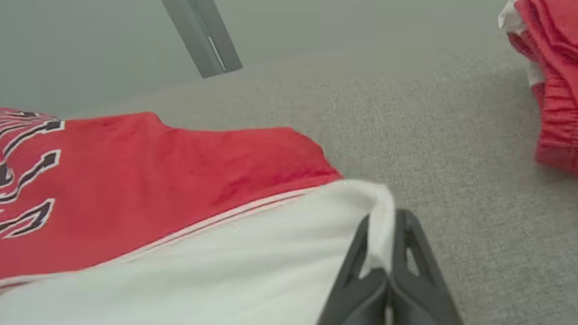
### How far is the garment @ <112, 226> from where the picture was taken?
Maybe 8.6 in.

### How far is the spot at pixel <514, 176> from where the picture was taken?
Maybe 7.5 in.

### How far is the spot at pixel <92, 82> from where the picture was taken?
Maybe 31.4 in.

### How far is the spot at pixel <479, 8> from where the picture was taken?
Maybe 27.0 in.

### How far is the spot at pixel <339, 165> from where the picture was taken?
Maybe 9.4 in.

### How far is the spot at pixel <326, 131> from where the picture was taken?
Maybe 10.6 in.

